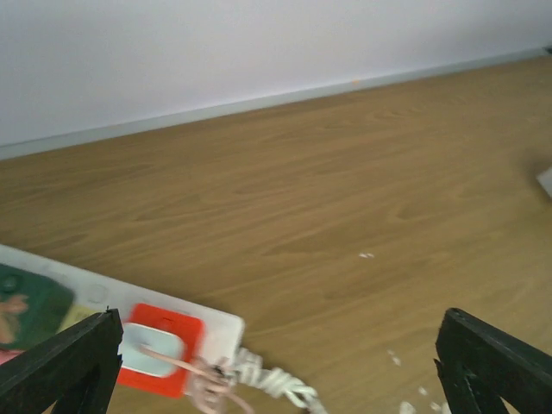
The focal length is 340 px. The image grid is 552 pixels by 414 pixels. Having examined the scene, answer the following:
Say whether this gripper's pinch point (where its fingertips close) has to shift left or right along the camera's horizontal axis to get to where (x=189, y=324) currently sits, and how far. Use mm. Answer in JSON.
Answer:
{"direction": "left", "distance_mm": 77}

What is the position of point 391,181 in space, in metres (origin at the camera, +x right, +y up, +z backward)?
(0.168, 0.042, -0.488)

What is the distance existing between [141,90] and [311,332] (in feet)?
1.125

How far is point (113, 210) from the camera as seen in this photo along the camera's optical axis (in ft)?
1.308

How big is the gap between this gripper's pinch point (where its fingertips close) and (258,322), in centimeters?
28.7

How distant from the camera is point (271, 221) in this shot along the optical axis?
1.400 feet

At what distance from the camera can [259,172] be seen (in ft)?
1.497

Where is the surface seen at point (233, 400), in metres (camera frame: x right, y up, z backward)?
(-0.041, -0.187, -0.330)

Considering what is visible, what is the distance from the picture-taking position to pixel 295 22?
39.9cm

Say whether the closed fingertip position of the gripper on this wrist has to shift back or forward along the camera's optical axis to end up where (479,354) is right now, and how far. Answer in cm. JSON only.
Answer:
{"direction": "back", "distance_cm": 2.2}

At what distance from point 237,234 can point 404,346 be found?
23.1 centimetres

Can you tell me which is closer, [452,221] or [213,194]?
[213,194]

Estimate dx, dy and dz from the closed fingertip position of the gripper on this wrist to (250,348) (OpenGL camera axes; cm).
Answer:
(-2.6, -11.1, -25.9)

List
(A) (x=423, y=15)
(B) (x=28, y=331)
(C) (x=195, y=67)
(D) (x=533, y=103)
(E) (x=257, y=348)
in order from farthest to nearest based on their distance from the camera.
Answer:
(D) (x=533, y=103) > (A) (x=423, y=15) > (C) (x=195, y=67) > (E) (x=257, y=348) > (B) (x=28, y=331)

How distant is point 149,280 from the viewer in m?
0.369

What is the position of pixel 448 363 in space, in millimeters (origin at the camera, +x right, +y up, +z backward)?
(45, -39, -86)

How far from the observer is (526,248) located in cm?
47.3

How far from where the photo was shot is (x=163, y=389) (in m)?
0.251

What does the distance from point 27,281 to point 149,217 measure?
0.137 metres

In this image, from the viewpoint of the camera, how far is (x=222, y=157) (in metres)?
0.458

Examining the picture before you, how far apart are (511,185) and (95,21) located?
23.32 inches

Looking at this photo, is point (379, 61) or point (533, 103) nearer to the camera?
point (379, 61)

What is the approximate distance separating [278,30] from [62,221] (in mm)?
334

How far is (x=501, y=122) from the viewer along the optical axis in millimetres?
588

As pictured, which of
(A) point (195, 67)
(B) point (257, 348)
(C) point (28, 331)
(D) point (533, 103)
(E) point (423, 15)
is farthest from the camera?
(D) point (533, 103)

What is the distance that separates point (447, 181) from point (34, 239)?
54.6 centimetres

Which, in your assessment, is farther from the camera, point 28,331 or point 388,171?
point 388,171
